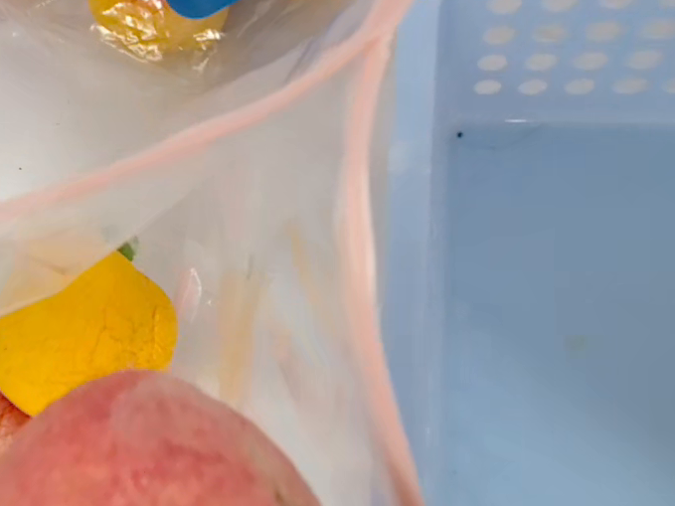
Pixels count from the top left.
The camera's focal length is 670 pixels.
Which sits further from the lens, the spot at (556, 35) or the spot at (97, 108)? the spot at (97, 108)
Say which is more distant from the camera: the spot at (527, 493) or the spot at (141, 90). the spot at (141, 90)
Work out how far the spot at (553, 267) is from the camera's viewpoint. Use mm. about 268 mm
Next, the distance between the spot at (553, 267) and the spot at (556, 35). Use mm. about 76 mm
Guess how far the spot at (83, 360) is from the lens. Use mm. about 184 mm
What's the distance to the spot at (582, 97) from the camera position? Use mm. about 268 mm
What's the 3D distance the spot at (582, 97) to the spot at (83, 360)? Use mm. about 195 mm
